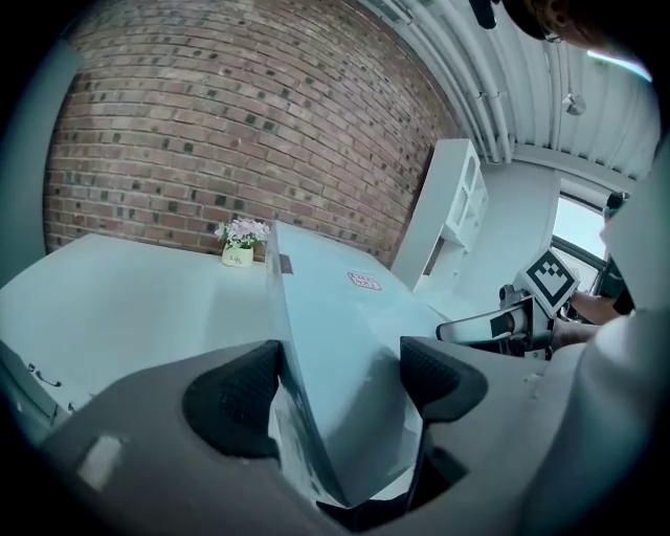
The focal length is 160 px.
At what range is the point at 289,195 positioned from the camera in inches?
25.93

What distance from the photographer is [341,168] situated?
724 millimetres

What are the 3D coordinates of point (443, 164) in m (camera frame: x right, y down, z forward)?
(0.759, -0.716, 0.884)

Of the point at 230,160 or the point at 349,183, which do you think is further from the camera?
the point at 349,183

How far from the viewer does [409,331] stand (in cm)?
12.0

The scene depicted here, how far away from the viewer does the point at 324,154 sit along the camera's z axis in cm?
65.2

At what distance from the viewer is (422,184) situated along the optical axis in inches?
42.75

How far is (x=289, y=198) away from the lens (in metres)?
0.665

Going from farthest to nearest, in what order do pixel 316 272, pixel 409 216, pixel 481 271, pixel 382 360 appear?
1. pixel 481 271
2. pixel 409 216
3. pixel 316 272
4. pixel 382 360

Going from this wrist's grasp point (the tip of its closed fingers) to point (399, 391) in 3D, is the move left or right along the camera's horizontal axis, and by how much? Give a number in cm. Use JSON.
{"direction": "right", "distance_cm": 2.8}

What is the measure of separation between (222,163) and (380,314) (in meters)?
0.729

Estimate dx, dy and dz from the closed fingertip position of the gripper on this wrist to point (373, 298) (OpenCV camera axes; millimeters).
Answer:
(24, -24, 25)

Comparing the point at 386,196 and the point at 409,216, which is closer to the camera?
the point at 386,196

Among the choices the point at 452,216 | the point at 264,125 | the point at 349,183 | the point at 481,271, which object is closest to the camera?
the point at 264,125

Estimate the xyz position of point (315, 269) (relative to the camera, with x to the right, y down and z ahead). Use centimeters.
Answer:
(-1.7, 0.3, 13.0)

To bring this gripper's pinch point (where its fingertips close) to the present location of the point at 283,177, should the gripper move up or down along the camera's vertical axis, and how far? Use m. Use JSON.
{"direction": "up", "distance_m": 0.433}

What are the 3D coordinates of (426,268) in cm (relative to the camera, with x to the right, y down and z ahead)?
(93.9, 3.2, 151.7)

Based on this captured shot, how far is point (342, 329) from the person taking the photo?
0.318 ft

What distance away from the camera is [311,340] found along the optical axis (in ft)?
0.261

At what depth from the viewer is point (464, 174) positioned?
79.5cm

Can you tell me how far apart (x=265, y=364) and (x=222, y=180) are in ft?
2.318

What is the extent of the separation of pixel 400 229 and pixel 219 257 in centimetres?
115.7

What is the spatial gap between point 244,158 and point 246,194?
0.475ft

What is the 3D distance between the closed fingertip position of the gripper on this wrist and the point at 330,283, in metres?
0.044

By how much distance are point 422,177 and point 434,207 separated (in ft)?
1.069

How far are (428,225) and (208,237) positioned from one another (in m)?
1.229

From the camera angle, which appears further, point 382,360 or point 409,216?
point 409,216
